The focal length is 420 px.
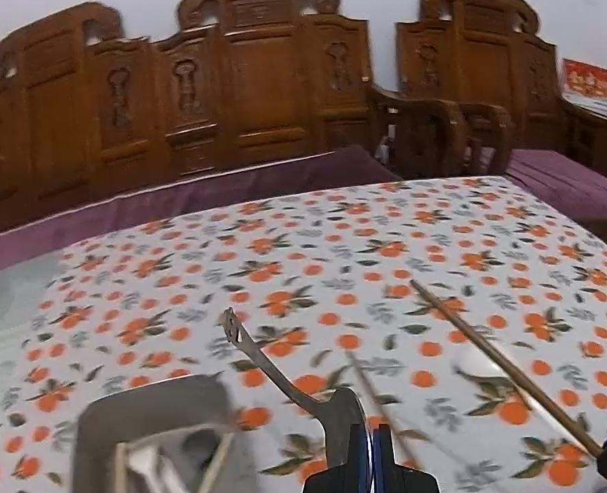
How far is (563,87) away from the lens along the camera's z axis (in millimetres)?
1423

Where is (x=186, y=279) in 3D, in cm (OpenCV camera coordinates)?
(-14.9, 3.7, 51.5)

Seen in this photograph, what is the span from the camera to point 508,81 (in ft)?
4.560

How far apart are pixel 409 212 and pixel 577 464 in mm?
460

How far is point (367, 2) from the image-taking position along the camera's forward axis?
1275mm

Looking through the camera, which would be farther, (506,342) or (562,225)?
(562,225)

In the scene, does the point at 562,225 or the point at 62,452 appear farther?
the point at 562,225

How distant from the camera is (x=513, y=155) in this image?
51.17 inches

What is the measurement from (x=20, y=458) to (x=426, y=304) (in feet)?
1.448

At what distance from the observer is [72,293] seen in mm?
522

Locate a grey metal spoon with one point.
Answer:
(296, 391)

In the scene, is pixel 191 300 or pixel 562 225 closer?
pixel 191 300

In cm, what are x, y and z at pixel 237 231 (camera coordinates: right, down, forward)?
(-9.8, -2.4, 62.2)

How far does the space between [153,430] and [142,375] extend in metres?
0.082

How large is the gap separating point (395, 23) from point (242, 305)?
4.186 feet

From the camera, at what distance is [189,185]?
47.12 inches

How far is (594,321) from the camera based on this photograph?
378 millimetres

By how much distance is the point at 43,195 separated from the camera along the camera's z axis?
1.201 metres
